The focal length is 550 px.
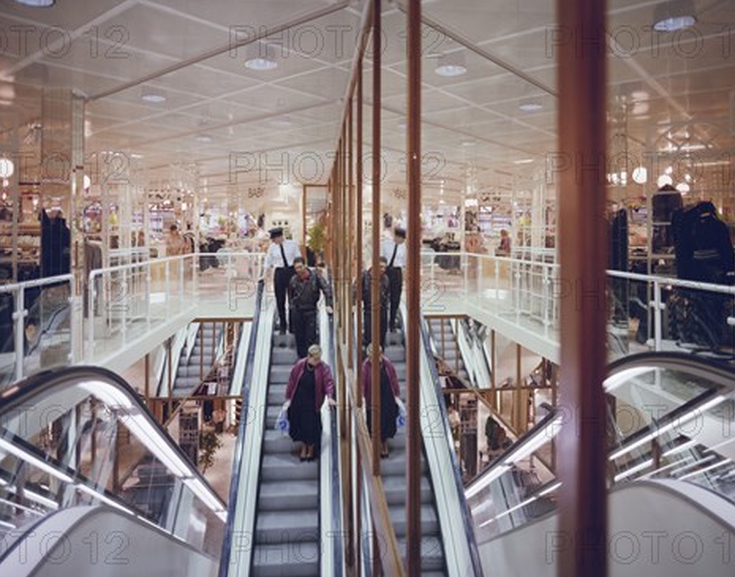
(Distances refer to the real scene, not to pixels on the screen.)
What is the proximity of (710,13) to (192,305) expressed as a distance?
7915 millimetres

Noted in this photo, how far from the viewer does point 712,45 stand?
2.39m

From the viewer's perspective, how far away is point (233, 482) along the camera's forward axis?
468cm

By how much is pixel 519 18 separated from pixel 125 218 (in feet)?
26.2

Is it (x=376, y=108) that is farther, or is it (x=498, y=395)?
(x=498, y=395)

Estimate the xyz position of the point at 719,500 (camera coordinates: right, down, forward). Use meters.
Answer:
(0.97, 0.58, 1.50)

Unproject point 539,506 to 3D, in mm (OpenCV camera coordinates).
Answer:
(857, 1081, 2747)

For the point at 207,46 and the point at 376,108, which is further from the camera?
the point at 207,46

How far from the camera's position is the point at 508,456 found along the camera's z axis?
3.13m

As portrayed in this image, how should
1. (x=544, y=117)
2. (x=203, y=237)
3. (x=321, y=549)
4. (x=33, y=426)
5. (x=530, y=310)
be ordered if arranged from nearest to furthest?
1. (x=33, y=426)
2. (x=530, y=310)
3. (x=321, y=549)
4. (x=544, y=117)
5. (x=203, y=237)

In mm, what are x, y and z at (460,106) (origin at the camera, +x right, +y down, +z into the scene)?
(958, -1868, 5543)

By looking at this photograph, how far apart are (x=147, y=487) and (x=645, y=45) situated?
177 inches

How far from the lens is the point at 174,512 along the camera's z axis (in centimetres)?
479

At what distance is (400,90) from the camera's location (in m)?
4.98

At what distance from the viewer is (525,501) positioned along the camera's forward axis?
343 centimetres

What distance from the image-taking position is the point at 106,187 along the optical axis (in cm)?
781

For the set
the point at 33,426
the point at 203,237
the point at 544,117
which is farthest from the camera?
the point at 203,237

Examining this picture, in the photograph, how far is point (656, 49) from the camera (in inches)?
125

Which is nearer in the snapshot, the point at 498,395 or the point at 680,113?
the point at 680,113

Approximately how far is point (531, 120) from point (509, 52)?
2.29 metres

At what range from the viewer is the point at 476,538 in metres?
4.20

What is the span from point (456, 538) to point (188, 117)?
5074 millimetres

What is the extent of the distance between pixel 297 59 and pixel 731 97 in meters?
3.42
